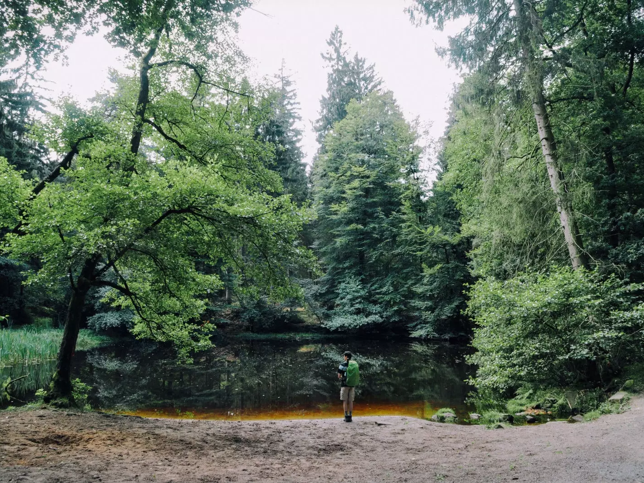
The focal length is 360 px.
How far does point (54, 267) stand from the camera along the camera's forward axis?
21.5 ft

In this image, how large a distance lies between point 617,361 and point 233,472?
33.2 feet

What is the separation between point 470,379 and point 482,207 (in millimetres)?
7849

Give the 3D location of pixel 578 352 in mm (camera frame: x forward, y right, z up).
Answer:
(7759, 5544, -2409)

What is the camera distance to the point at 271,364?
17.7 m

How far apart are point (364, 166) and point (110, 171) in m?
20.9

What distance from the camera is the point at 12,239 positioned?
21.1ft

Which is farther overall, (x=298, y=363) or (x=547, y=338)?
(x=298, y=363)

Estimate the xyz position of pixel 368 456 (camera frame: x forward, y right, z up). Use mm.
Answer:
(5334, 689, -3201)

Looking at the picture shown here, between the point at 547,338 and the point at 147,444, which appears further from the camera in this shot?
the point at 547,338

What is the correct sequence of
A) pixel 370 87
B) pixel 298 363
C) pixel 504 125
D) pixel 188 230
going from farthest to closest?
pixel 370 87 > pixel 298 363 > pixel 504 125 > pixel 188 230

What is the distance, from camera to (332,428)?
7.14 m

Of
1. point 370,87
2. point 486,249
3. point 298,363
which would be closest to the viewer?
point 486,249

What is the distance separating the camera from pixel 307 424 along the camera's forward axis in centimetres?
747

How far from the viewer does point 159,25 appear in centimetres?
543

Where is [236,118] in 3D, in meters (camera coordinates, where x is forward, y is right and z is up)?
(10.67, -2.55, 3.66)

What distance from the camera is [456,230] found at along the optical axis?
78.5 ft

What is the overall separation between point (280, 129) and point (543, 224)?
2203cm

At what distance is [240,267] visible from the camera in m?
7.82

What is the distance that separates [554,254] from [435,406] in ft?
18.9

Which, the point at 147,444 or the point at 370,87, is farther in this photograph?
the point at 370,87

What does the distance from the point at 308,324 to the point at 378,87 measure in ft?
80.4

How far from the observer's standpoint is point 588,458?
452cm
